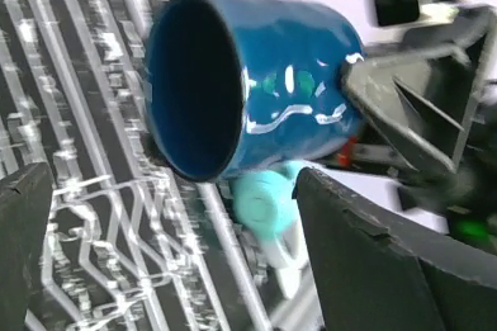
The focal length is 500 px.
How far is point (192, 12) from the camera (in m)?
0.24
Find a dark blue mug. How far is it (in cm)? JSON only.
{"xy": [244, 69], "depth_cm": 19.3}
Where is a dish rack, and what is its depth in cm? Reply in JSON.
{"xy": [145, 315], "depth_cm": 46.5}
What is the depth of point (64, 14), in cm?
53.8
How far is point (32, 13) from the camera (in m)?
0.50
